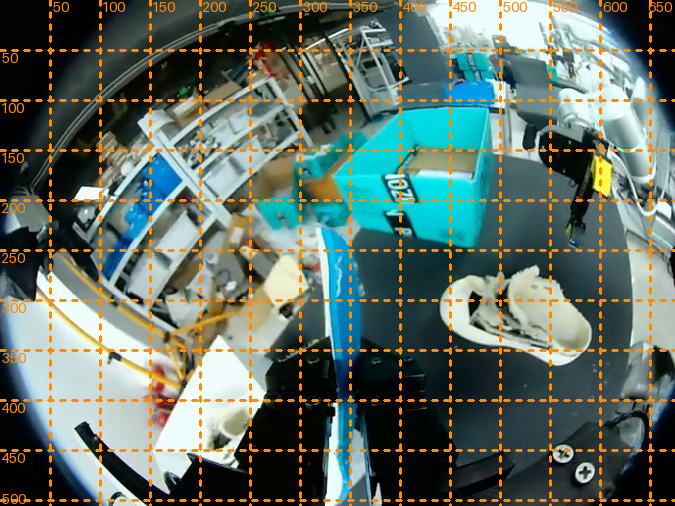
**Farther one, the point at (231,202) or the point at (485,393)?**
the point at (231,202)

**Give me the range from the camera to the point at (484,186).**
14.7 inches

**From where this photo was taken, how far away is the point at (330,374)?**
3.4 inches

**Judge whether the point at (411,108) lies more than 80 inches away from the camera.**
no

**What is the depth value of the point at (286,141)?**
74.7 inches

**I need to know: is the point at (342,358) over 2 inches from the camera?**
yes

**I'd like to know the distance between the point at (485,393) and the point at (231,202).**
90.2 inches

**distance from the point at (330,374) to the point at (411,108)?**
59.8 inches

